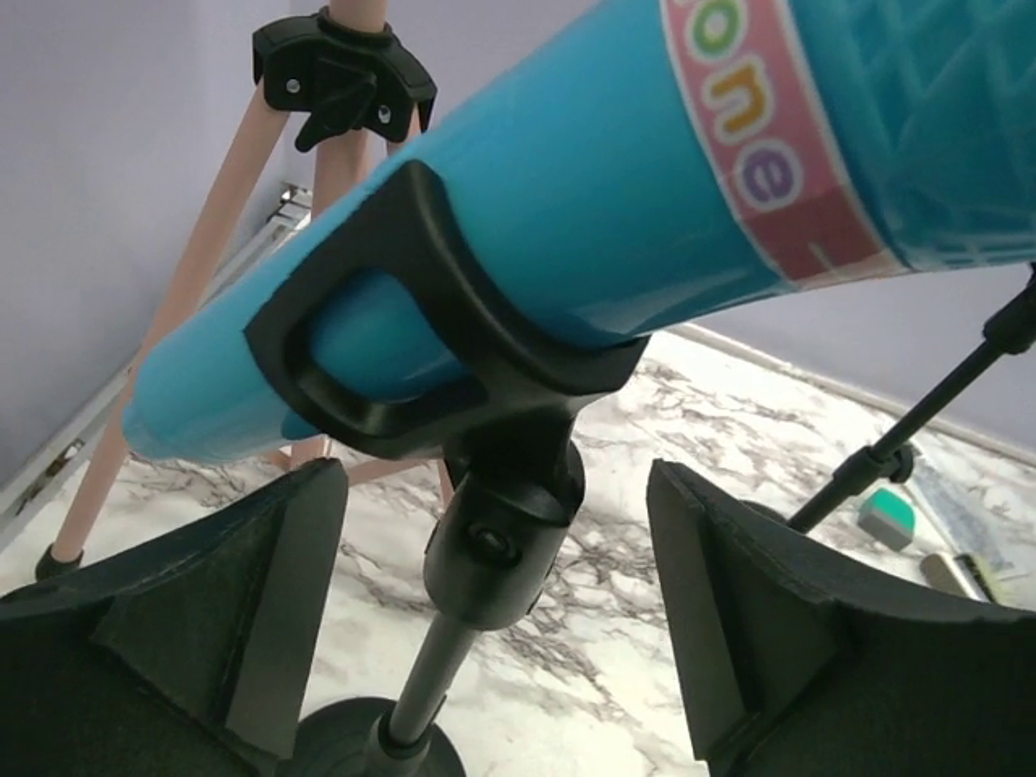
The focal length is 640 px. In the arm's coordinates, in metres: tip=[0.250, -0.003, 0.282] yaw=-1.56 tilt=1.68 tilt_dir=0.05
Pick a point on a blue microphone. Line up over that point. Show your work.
Blue microphone: pixel (692, 157)
Going straight down, the gripper lands: below the image
Offset right in the image ≈ -0.007 m
Offset up in the image ≈ -0.043 m, ignoring height (the point only appears above the landing spot because of the viewpoint)
Image right, in the arm's axes = (cos(yaw), sin(yaw)) = (cos(-1.56), sin(-1.56)) = (0.011, -1.000)
Image up, in the arm's axes = (-sin(yaw), cos(yaw)) = (1.000, 0.011)
Move = offset right × image right + offset up × image up = -0.007 × (0.011, -1.000) + (-0.043) × (1.000, 0.011) = (-0.043, 0.007) m
Target = tip + move = (0.250, -0.003) + (-0.043, 0.007) = (0.207, 0.004) m
Length of the move = √((-0.043)² + 0.007²) = 0.044 m
Lined up already (within 0.02 m)? 0.044 ≥ 0.02, so no
